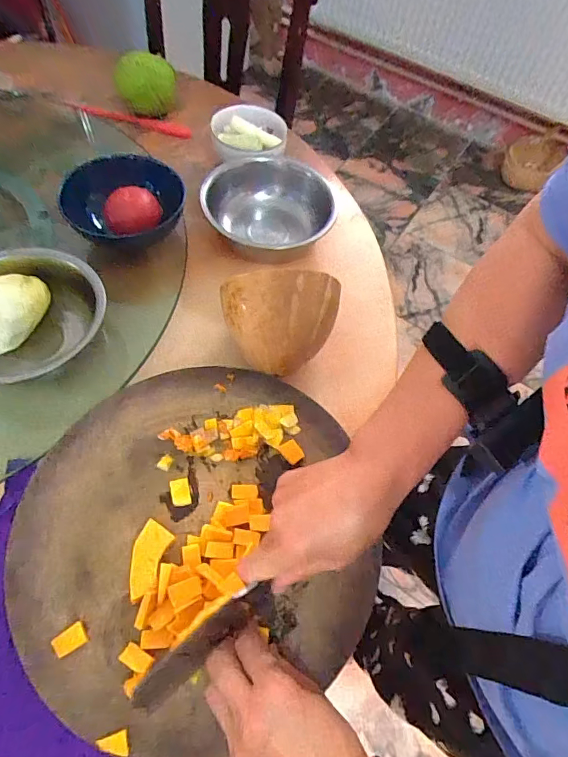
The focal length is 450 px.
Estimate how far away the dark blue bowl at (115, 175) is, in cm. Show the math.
Endpoints: (57, 199), (185, 199)
Physical size ≈ 17.2 cm
Size in the image = 185 - 57 = 128 px
Depth = focal length · physical size / size in the image = 450 · 17.2 / 128 = 60.5 cm
